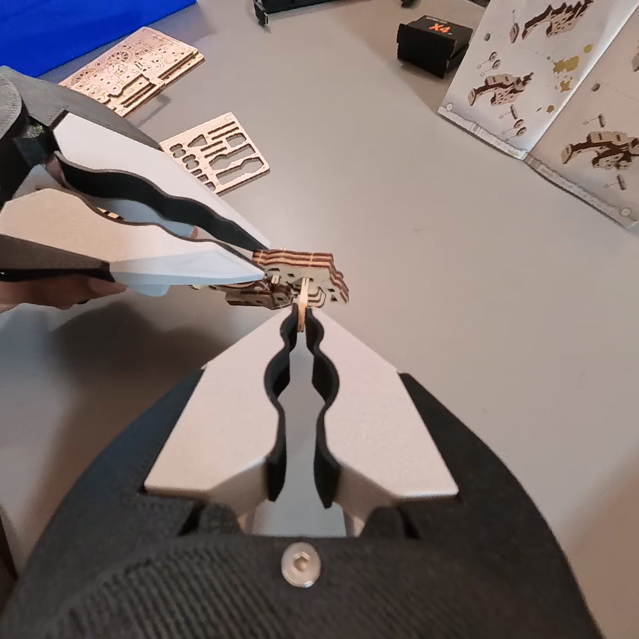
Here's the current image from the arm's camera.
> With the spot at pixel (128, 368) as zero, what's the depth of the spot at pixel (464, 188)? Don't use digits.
forty-eight millimetres
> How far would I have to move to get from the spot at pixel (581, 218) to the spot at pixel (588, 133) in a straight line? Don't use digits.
fifty-four millimetres
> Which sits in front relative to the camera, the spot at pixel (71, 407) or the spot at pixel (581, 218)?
the spot at pixel (71, 407)
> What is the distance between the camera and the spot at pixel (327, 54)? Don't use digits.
three hundred fifty-seven millimetres
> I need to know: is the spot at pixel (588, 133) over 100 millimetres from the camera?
yes
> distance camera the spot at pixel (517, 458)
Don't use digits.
one hundred eighty-three millimetres
